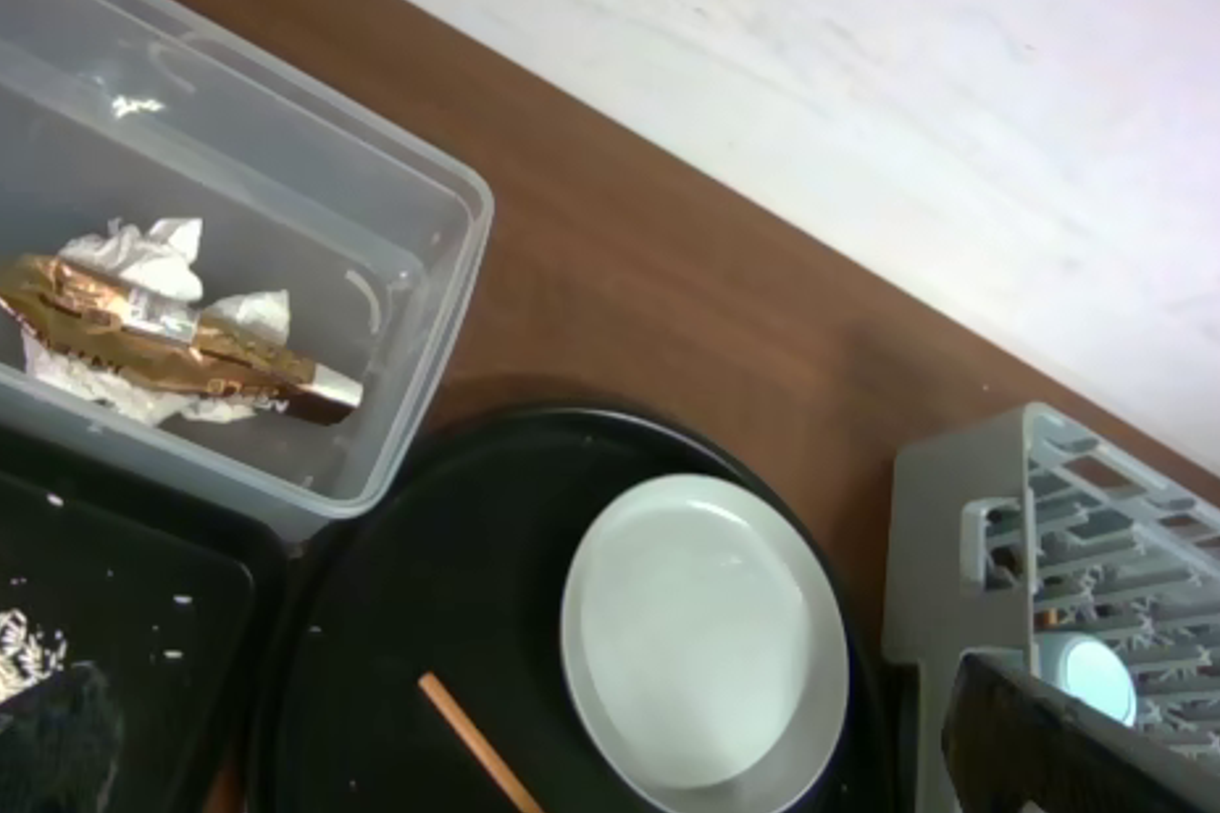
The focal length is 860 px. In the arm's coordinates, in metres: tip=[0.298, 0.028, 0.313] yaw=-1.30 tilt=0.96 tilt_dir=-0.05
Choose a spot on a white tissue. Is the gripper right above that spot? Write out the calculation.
White tissue: at (161, 261)
Where the gripper would land: (222, 772)
Error right in the image ≈ -0.065 m
Error up in the image ≈ 0.209 m
Image right, in the arm's axes = (cos(yaw), sin(yaw)) = (cos(-1.30), sin(-1.30)) = (0.267, -0.964)
Image up, in the arm's axes = (-sin(yaw), cos(yaw)) = (0.964, 0.267)
Move = error right × image right + error up × image up = -0.065 × (0.267, -0.964) + 0.209 × (0.964, 0.267) = (0.184, 0.118) m
Target = tip + move = (0.298, 0.028) + (0.184, 0.118) = (0.482, 0.146) m
Distance to move = √(0.184² + 0.118²) = 0.219 m
Lined up (within 0.02 m)? 0.219 ≥ 0.02, so no
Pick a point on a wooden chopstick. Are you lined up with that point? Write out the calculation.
Wooden chopstick: at (485, 751)
Where the gripper would land: (222, 772)
Error right in the image ≈ 0.122 m
Error up in the image ≈ 0.014 m
Image right, in the arm's axes = (cos(yaw), sin(yaw)) = (cos(-1.30), sin(-1.30)) = (0.267, -0.964)
Image up, in the arm's axes = (-sin(yaw), cos(yaw)) = (0.964, 0.267)
Move = error right × image right + error up × image up = 0.122 × (0.267, -0.964) + 0.014 × (0.964, 0.267) = (0.046, -0.114) m
Target = tip + move = (0.298, 0.028) + (0.046, -0.114) = (0.344, -0.086) m
Distance to move = √(0.046² + (-0.114)²) = 0.123 m
Lined up (within 0.02 m)? 0.123 ≥ 0.02, so no
